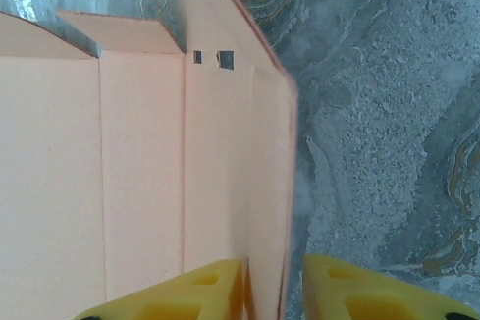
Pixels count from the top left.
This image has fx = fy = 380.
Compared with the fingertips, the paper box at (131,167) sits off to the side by 0.06m left.
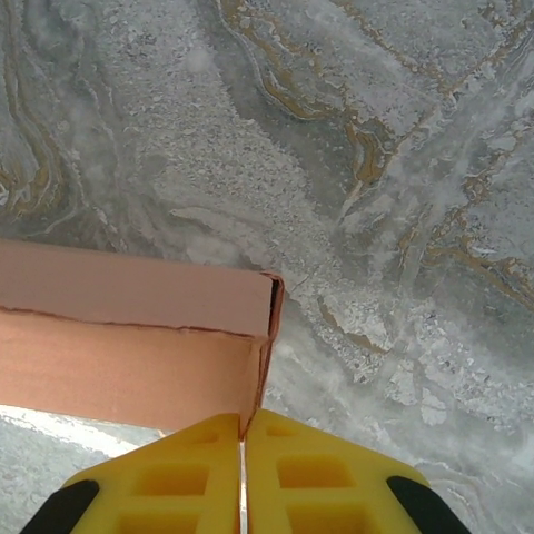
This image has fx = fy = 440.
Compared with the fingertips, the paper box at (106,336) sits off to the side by 0.03m left.
